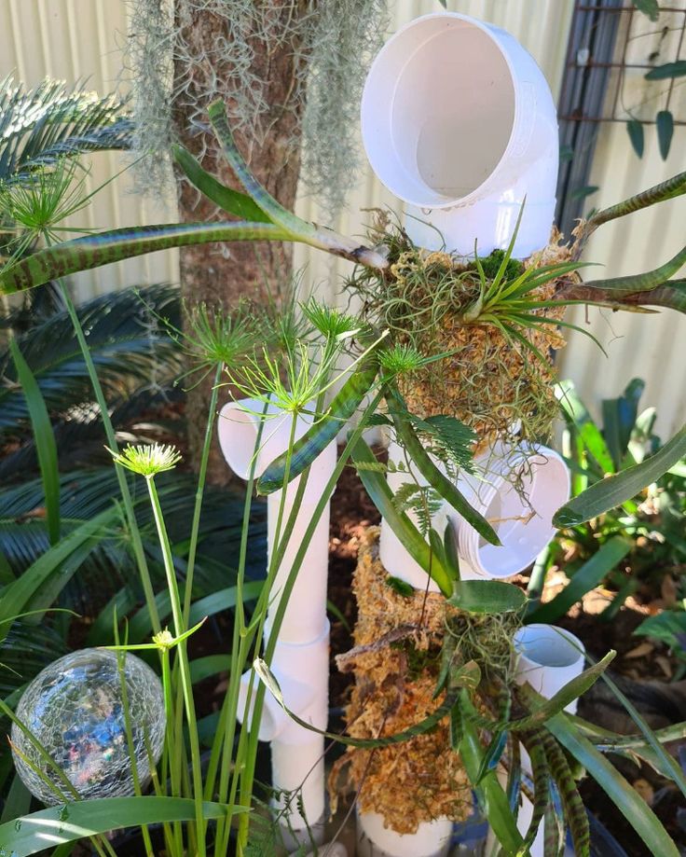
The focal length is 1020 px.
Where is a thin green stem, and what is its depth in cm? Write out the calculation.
Pixel: (256, 648)
Opposite edges: (238, 853), (294, 413)
Apparent size = sqrt((294 - 238)^2 + (853 - 413)^2) = 444 px
Actual size ≈ 35.8 cm
Depth = focal length * actual size / apparent size = 1020 * 35.8 / 444 = 82.2 cm
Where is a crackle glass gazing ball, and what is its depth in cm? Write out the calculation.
Pixel: (90, 725)
Opposite edges: (25, 785), (148, 668)
Apparent size = sqrt((148 - 25)^2 + (785 - 668)^2) = 170 px
Actual size ≈ 13.3 cm
Depth = focal length * actual size / apparent size = 1020 * 13.3 / 170 = 79.8 cm
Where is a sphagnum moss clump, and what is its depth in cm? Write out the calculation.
Pixel: (473, 333)
Opposite edges: (374, 232), (555, 415)
Apparent size = sqrt((555 - 374)^2 + (415 - 232)^2) = 257 px
Actual size ≈ 21.1 cm
Depth = focal length * actual size / apparent size = 1020 * 21.1 / 257 = 83.7 cm
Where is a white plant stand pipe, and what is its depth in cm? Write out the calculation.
Pixel: (464, 201)
Opposite edges: (438, 848), (464, 19)
Apparent size = sqrt((464 - 438)^2 + (848 - 19)^2) = 829 px
Actual size ≈ 69.2 cm
Depth = focal length * actual size / apparent size = 1020 * 69.2 / 829 = 85.1 cm
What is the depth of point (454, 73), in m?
0.858
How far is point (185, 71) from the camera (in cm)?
120.1
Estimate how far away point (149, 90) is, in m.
1.229
